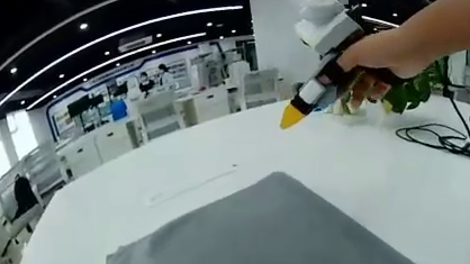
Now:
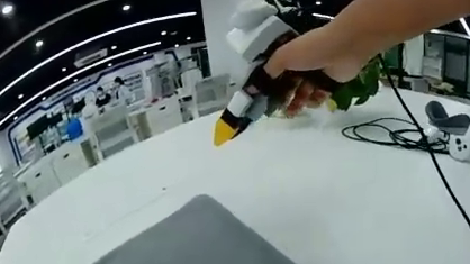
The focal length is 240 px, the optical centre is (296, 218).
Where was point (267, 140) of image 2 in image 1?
[328, 133]
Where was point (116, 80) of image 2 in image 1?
[160, 67]
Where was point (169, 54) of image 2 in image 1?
[213, 45]
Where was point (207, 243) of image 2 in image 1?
[287, 212]
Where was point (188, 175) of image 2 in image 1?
[257, 156]
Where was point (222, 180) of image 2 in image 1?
[292, 163]
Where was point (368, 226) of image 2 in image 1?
[424, 211]
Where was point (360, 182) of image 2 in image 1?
[415, 176]
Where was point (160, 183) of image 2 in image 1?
[229, 161]
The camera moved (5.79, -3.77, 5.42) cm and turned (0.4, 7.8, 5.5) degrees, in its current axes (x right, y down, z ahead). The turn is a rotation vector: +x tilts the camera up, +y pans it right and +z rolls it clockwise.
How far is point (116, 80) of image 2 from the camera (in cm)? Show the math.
Match in image 1: (160, 67)
Lens distortion: too large to triangulate
Estimated depth ≈ 381.0 cm
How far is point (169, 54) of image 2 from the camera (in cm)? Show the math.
Match in image 1: (213, 45)
Lens distortion: too large to triangulate
Estimated depth ≈ 442.4 cm
